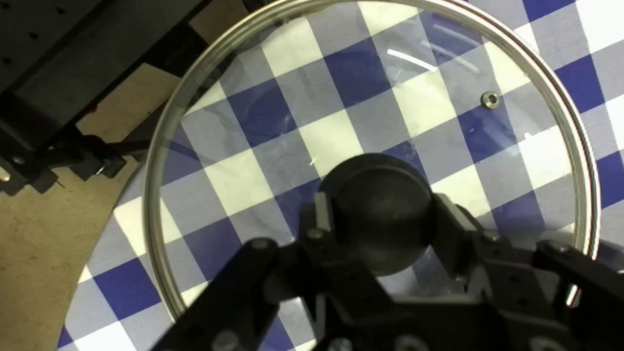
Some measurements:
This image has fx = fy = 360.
Measure how much further back the spot at (54, 126) is relative to the spot at (595, 279). 16.7 cm
How far back from the lens is the spot at (231, 155)? 28.2 cm
I need to know: is the knob @ (375, 219) over 10 cm from the camera? Yes
How far away from the viewer does the spot at (419, 52) sit? 27.8 cm
